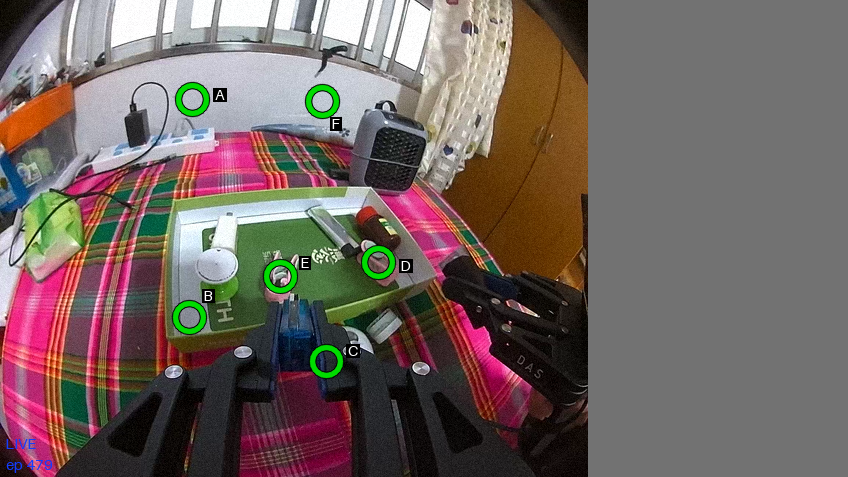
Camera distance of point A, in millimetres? 432 mm
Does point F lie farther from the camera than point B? yep
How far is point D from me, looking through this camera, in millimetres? 210 mm
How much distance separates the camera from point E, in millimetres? 192 mm
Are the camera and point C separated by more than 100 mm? nope
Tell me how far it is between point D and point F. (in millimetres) 565 mm
